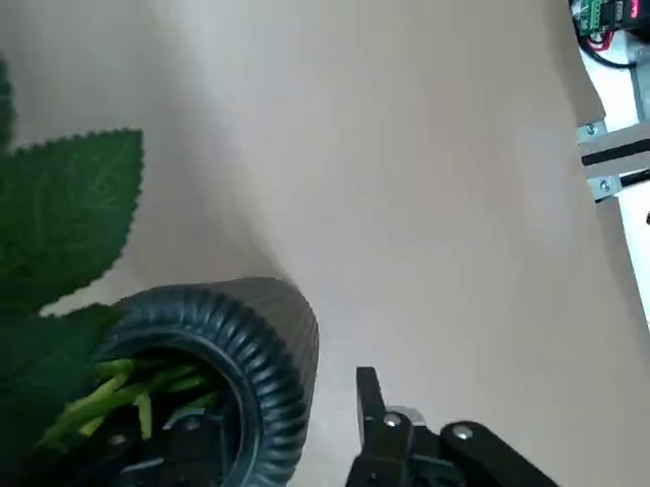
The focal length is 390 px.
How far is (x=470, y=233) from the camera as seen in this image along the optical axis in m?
0.37

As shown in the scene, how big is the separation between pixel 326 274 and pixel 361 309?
0.04m

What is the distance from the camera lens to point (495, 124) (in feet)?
1.22

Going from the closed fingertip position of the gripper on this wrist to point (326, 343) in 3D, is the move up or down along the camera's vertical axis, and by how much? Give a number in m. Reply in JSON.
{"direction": "down", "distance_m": 0.030}

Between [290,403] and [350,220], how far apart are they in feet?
0.75

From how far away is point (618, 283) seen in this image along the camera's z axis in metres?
0.40

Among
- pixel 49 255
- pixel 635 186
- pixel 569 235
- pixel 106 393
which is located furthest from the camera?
pixel 635 186

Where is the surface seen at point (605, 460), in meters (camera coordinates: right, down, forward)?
(0.283, 0.218, 0.397)

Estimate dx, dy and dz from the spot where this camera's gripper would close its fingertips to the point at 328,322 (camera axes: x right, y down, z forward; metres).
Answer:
(0.010, 0.012, 0.185)

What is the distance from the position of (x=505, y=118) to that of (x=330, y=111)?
6.73 inches

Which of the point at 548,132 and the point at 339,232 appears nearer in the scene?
the point at 339,232

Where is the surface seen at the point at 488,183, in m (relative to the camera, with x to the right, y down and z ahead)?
(0.153, -0.059, 0.371)

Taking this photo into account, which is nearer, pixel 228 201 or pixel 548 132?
pixel 228 201

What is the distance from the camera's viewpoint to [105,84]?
0.31 metres

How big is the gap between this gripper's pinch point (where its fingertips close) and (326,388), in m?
0.20

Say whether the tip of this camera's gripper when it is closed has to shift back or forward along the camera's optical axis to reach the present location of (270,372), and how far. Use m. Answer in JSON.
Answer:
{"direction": "back", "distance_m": 0.026}

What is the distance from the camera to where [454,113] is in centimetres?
36.5

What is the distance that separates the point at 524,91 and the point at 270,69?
0.24 meters

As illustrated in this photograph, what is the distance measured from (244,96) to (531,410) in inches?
15.59

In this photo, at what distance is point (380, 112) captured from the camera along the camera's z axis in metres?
0.35

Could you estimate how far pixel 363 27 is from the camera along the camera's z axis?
34.9cm

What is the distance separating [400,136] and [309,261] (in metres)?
0.14

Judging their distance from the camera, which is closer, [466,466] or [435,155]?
[466,466]

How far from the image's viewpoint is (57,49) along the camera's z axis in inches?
11.88

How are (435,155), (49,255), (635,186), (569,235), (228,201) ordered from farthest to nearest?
(635,186), (569,235), (435,155), (228,201), (49,255)

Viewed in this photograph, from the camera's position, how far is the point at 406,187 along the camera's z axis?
356mm

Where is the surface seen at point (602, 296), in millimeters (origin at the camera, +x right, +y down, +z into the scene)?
(281, 52, 397)
